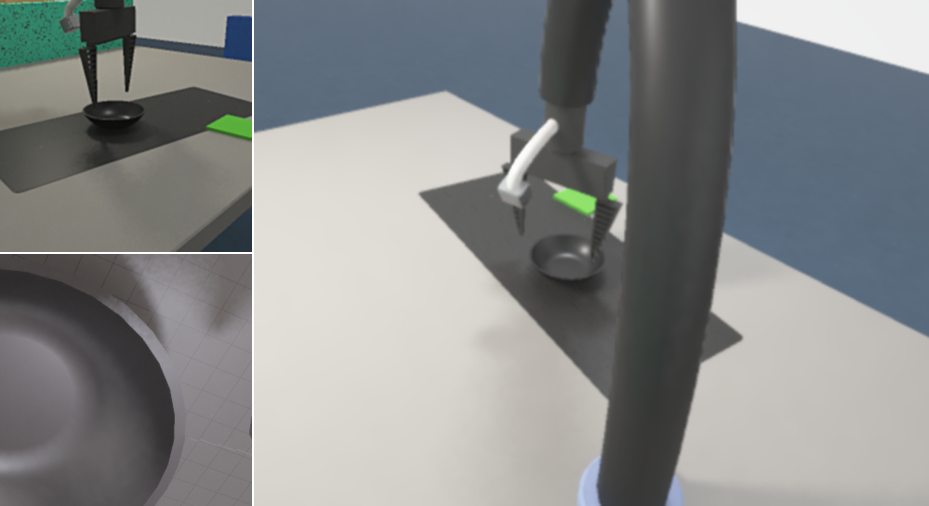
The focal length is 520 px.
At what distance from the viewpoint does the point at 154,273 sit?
14.9cm

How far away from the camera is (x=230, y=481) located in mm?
191

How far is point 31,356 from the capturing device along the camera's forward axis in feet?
0.51

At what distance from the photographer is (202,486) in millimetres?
191

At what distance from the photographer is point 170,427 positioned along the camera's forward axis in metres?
0.15

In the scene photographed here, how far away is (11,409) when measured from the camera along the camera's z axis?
0.16 metres
